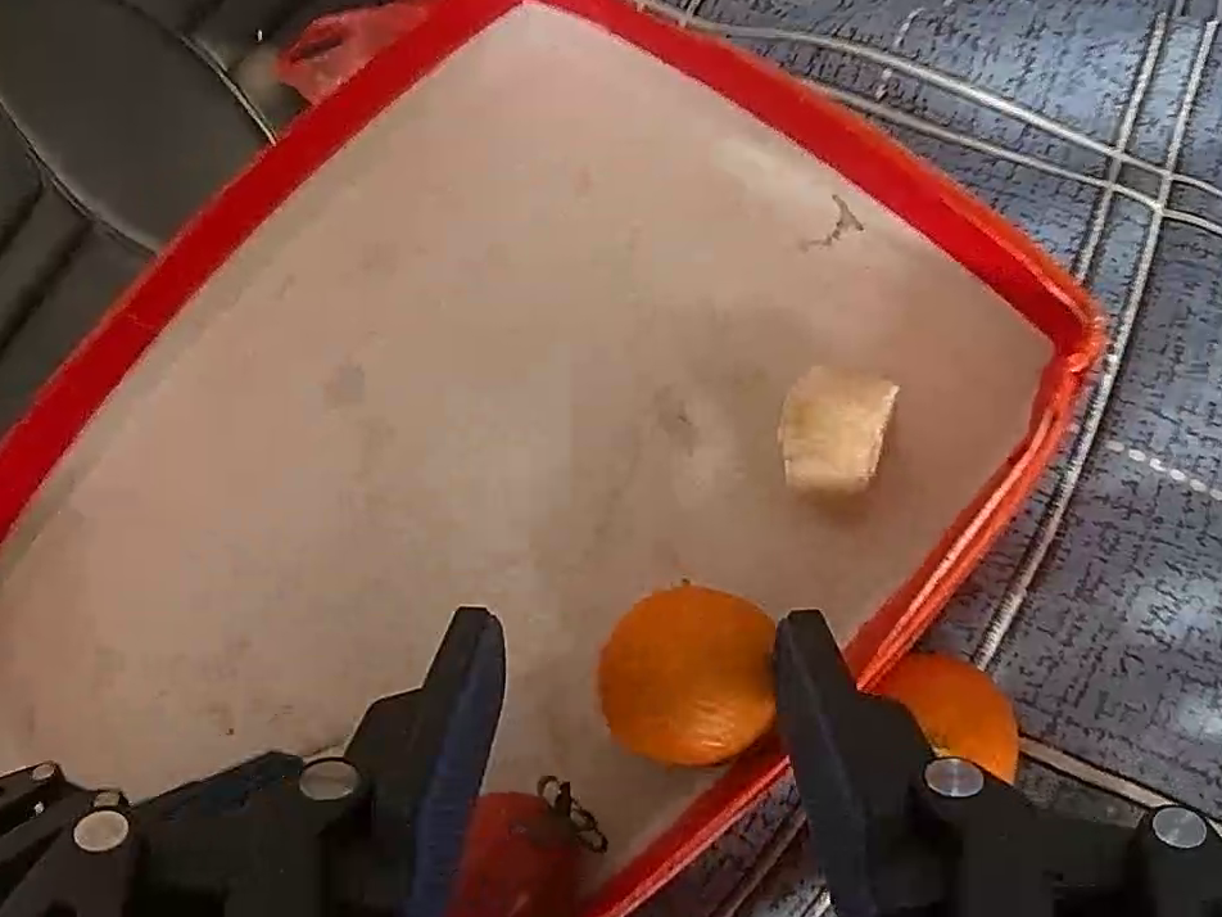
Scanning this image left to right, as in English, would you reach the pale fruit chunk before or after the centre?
after
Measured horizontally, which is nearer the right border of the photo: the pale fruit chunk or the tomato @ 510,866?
the pale fruit chunk
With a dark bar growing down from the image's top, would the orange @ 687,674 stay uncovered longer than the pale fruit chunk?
yes
